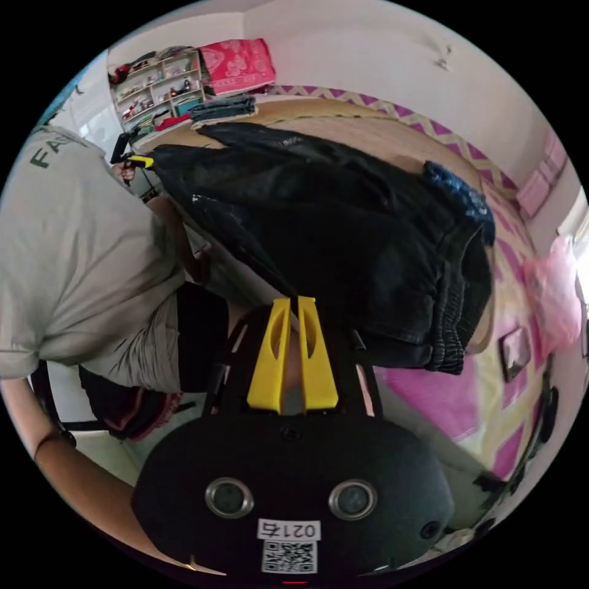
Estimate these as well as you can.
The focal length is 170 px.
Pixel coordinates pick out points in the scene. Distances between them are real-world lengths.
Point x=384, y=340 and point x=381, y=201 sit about 267 mm from each other.
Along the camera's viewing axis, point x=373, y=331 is 193 mm out.
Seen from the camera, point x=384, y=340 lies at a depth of 189 mm.
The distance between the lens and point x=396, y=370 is 215 mm.
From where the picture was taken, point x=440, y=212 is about 289 mm away.
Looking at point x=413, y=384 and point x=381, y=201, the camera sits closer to point x=413, y=384.
